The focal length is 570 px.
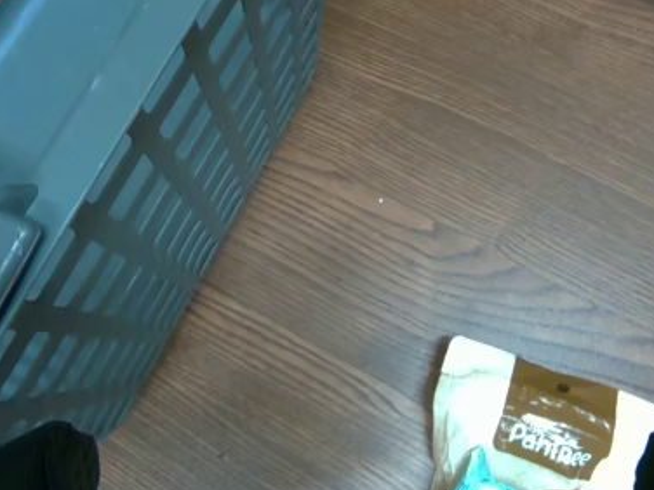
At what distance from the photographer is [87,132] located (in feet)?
0.511

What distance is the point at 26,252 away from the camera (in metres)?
0.143

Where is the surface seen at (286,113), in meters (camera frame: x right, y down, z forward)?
(-0.027, -0.088, 0.385)

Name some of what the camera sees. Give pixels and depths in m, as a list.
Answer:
- grey plastic lattice basket (13, 152): 0.425 m

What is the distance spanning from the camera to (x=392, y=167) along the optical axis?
43.2 centimetres

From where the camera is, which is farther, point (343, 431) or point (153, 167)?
point (343, 431)

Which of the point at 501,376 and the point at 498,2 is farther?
the point at 498,2

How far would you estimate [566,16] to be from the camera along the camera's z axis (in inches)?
17.95

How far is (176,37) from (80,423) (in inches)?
8.14

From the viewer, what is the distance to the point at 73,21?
447 mm

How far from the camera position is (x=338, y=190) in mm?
430

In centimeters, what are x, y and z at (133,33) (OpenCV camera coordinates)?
(-5.4, -5.9, 16.2)

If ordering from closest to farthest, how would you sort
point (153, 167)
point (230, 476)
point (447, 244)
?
point (153, 167), point (230, 476), point (447, 244)

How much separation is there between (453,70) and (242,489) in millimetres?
351

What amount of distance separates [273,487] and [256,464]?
19 millimetres

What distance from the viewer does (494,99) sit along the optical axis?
1.449 feet

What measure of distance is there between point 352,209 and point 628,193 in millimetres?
212

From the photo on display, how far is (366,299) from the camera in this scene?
409mm
